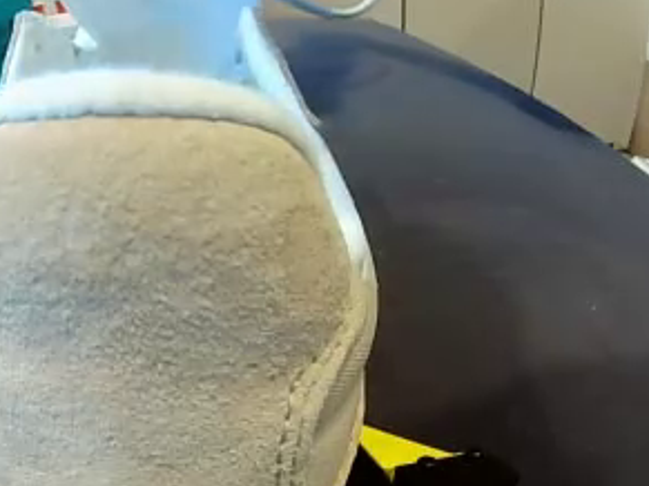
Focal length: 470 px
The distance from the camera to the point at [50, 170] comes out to 40 mm.
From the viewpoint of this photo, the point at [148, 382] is 47 mm away.
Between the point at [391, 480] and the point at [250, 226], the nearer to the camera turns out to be the point at [250, 226].
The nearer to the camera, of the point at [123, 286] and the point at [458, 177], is the point at [123, 286].
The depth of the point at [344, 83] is 491 mm.
